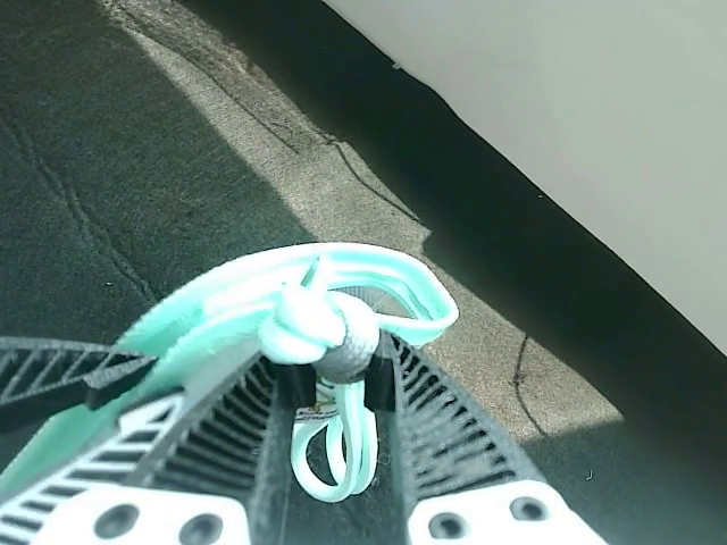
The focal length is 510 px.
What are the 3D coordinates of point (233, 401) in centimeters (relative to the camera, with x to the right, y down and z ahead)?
(-2.8, 2.5, 10.0)

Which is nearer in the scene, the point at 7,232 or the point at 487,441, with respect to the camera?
the point at 487,441

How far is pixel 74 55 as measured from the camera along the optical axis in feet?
1.346

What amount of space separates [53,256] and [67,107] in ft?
0.414

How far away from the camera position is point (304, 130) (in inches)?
16.64

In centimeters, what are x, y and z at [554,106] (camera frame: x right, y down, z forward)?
(12.0, -11.2, 34.4)

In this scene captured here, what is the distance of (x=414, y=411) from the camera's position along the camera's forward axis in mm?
102

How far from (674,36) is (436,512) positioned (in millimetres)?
292

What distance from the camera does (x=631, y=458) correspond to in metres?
0.357

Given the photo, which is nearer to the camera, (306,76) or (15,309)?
(15,309)

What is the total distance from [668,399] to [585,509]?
0.110 meters

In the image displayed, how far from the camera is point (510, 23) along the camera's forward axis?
0.329 m

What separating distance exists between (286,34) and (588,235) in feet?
1.038

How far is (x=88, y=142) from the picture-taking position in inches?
15.01

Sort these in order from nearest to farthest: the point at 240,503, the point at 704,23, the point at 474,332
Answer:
the point at 240,503 → the point at 704,23 → the point at 474,332

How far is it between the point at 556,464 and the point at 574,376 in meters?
0.066

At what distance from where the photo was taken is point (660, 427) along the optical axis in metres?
0.370

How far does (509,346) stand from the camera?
0.375 m

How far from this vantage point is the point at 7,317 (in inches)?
12.59

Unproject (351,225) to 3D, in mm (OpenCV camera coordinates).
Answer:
(-19, -37, 394)

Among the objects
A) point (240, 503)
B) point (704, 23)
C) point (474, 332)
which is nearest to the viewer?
point (240, 503)

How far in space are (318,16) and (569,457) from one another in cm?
42.2

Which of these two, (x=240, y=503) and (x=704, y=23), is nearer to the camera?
(x=240, y=503)
